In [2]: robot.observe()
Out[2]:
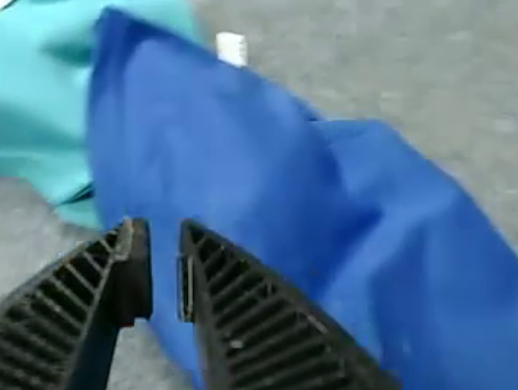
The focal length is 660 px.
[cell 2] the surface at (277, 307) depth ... 10.7 centimetres
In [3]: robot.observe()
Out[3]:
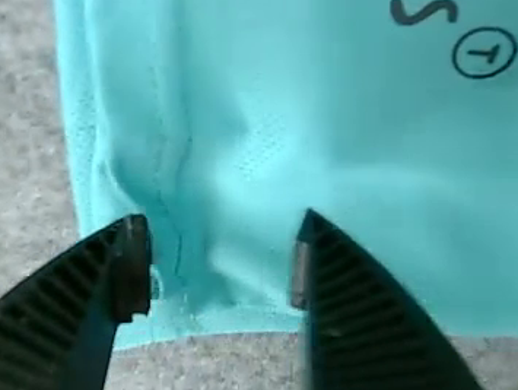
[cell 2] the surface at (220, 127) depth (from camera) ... 27.8 centimetres
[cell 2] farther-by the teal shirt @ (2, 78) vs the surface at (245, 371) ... 20.9 centimetres
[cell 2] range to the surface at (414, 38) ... 38.6 centimetres
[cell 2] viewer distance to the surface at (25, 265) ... 31.1 centimetres
